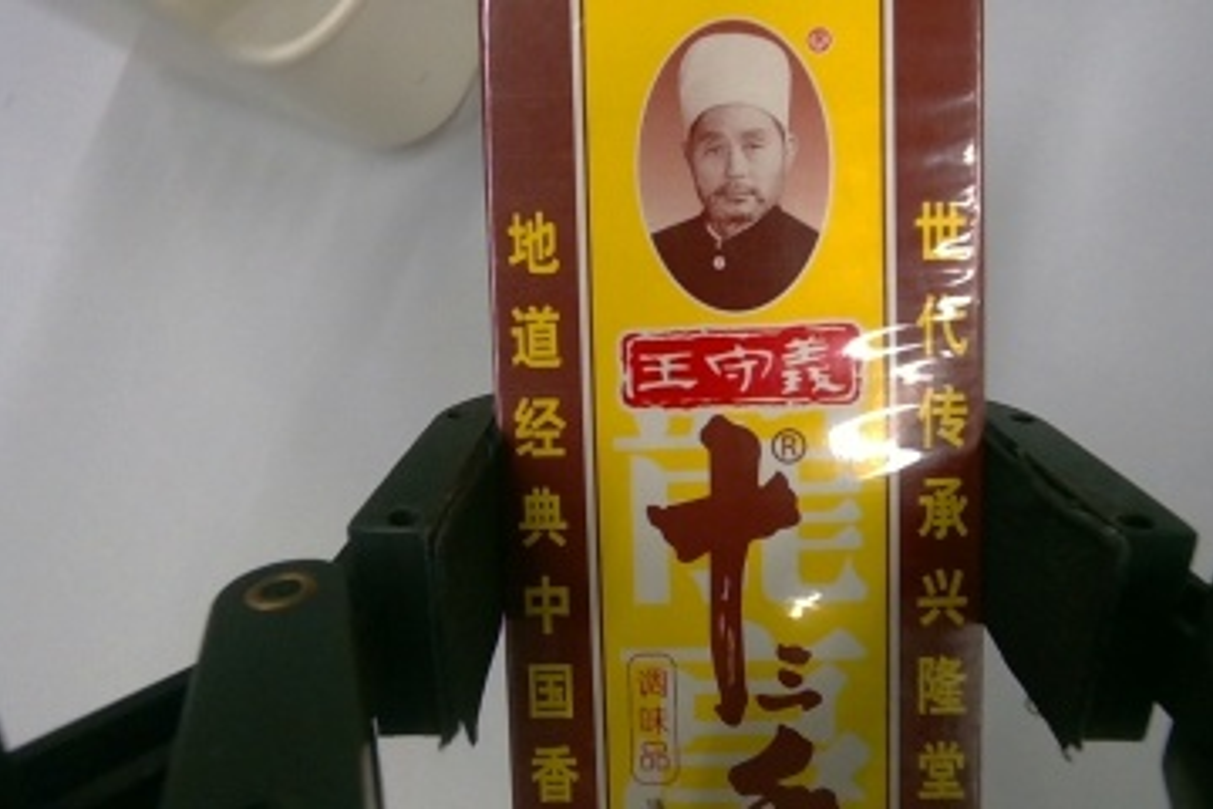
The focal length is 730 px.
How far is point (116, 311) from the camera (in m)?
0.21
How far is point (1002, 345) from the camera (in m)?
0.14
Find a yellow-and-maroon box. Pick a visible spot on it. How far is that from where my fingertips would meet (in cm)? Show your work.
Where the fingertips would meet: at (717, 452), depth: about 11.4 cm
Yellow-and-maroon box: at (736, 139), depth: about 7.7 cm
Forward = object depth - fingertip depth = 7.7 - 11.4 = -3.7 cm
Right of the fingertips: about -0.1 cm
Down from the fingertips: about -3.5 cm
Total distance = sqrt(forward^2 + right^2 + down^2) = sqrt((-3.7)^2 + (-0.1)^2 + (-3.5)^2) = 5.1 cm
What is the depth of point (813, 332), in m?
0.08
